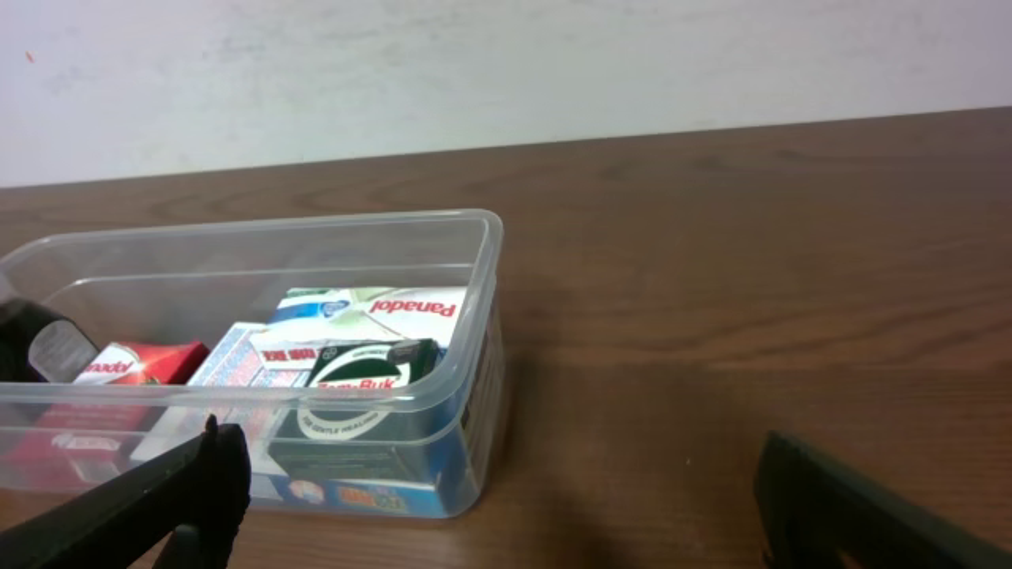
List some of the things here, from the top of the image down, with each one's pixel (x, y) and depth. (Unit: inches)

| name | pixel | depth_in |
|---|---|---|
| clear plastic container | [187, 283] | 13.4 |
| black bottle | [38, 343] | 11.7 |
| red medicine box | [70, 448] | 10.2 |

